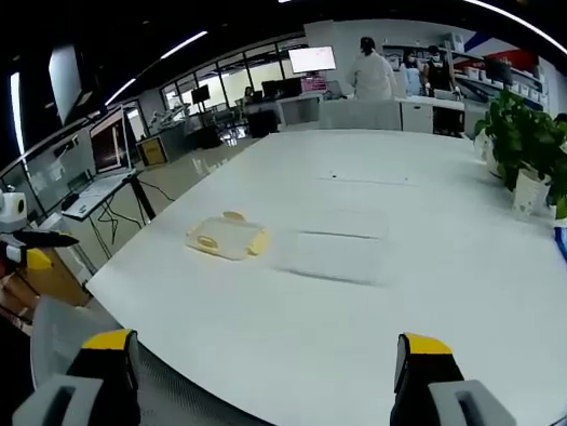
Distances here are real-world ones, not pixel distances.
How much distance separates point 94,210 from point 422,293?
0.82m

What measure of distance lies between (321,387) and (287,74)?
559.0 cm

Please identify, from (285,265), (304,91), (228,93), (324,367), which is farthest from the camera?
(228,93)

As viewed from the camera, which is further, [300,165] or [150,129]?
[150,129]

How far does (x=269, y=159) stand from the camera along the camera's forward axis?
2.864 ft

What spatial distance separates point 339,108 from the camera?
110.7 centimetres

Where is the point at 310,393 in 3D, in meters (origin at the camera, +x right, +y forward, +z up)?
(0.035, 0.197, -0.202)

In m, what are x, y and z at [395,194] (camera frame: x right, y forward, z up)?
(0.275, 0.508, 0.048)

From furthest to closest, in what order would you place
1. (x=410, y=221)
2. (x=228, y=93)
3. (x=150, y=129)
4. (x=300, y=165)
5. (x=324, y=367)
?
1. (x=228, y=93)
2. (x=150, y=129)
3. (x=300, y=165)
4. (x=410, y=221)
5. (x=324, y=367)

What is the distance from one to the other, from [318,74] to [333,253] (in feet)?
10.29

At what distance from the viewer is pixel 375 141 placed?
2.922ft

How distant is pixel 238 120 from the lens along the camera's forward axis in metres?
4.87

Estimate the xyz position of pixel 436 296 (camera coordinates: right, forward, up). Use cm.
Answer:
(23.0, 26.4, -11.8)

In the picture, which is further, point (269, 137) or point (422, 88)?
point (422, 88)

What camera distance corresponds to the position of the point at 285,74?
463.0 centimetres

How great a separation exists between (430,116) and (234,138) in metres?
3.87

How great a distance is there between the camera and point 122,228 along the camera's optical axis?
7.506ft

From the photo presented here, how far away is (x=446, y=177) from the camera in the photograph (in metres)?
0.54

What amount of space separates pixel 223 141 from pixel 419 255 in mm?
4927

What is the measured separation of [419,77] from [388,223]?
4.16 metres

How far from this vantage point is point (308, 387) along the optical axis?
203 mm

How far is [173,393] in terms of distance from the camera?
206 millimetres

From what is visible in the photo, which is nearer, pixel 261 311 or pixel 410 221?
pixel 261 311
